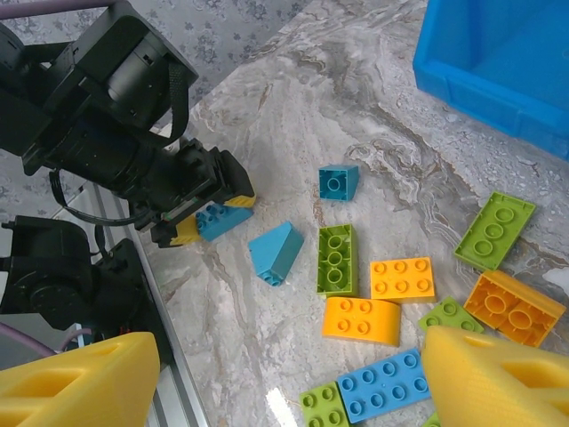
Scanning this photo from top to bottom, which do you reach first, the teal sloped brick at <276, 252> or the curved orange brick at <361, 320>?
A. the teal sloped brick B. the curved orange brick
A.
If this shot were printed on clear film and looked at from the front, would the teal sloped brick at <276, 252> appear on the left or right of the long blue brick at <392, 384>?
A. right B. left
B.
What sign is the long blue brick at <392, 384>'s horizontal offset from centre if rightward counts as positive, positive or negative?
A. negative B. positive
B.
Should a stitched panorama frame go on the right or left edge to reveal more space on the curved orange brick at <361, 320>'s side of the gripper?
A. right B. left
A.
